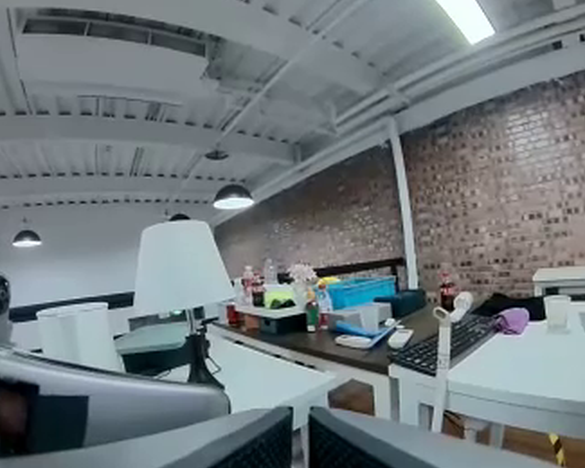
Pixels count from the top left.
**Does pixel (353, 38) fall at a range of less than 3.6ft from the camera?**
no

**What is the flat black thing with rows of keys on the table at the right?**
A computer keyboard.

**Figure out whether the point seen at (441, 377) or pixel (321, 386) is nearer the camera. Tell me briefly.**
Going with the point seen at (441, 377).

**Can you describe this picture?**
It shows a room with a brick wall, a white ceiling with hanging lights, a table lamp, and tables holding a keyboard, bottles, a blue basket and other clutter.

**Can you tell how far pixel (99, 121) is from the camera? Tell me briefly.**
Maybe 9ft.

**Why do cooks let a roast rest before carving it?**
Resting helps the meat hold on to its juices when it is cut.

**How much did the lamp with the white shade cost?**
The photo doesn't show what the lamp cost, so I can't tell.

